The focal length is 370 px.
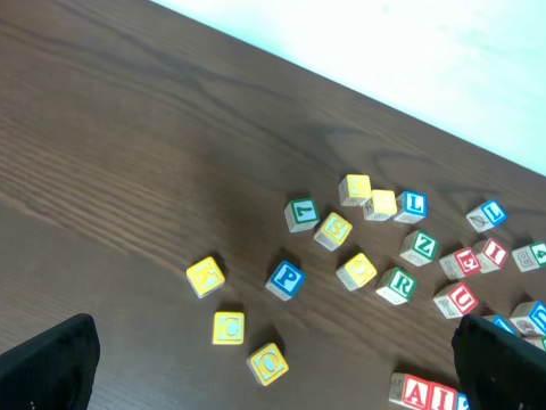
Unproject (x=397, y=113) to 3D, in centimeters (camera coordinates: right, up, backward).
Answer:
(18.8, 13.8, -55.6)

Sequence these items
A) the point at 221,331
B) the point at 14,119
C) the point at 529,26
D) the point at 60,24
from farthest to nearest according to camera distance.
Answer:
the point at 60,24 → the point at 14,119 → the point at 529,26 → the point at 221,331

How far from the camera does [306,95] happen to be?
534 millimetres

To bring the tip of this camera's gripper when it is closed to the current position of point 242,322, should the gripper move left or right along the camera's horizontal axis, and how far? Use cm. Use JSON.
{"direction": "left", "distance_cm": 2.9}

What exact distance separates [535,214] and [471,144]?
0.137 meters

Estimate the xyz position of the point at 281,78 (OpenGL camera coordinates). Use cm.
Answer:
(1.2, 18.4, -53.7)

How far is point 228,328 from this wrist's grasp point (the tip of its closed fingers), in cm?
28.7

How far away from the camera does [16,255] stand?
379 mm

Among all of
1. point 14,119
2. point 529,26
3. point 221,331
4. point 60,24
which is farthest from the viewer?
point 60,24

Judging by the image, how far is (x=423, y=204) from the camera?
1.529 feet

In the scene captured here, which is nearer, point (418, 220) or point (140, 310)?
point (140, 310)

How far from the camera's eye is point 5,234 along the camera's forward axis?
38.5 cm

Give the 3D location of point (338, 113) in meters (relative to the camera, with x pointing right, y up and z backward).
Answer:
(0.094, 0.132, -0.533)

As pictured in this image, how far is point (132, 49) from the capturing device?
504 mm

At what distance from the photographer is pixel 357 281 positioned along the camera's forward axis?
0.412 meters

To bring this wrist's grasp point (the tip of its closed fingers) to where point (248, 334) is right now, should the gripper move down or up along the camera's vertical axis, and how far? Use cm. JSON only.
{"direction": "down", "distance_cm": 10.5}

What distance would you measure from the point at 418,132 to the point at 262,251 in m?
0.304

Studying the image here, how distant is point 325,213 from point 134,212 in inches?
9.02

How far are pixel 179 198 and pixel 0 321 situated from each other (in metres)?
0.212

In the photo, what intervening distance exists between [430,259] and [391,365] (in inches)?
5.12

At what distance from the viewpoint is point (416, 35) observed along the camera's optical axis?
0.451 metres

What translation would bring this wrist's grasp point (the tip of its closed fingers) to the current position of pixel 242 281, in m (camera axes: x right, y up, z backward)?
(-0.033, -0.052, -0.320)

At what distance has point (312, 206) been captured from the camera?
1.421 ft

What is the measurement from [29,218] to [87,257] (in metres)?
0.078

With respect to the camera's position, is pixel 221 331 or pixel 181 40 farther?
pixel 181 40

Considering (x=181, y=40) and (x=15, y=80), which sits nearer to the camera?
(x=15, y=80)

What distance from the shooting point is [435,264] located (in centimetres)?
47.1
